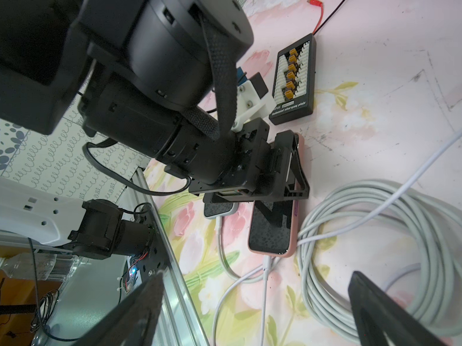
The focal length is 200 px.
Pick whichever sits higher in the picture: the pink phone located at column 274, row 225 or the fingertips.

The pink phone located at column 274, row 225.

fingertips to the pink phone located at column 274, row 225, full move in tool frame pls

Right by 2.3 cm, then down by 6.7 cm, then forward by 11.8 cm.

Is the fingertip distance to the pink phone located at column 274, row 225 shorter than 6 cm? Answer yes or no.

No.

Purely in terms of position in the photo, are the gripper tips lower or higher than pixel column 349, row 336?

Higher.

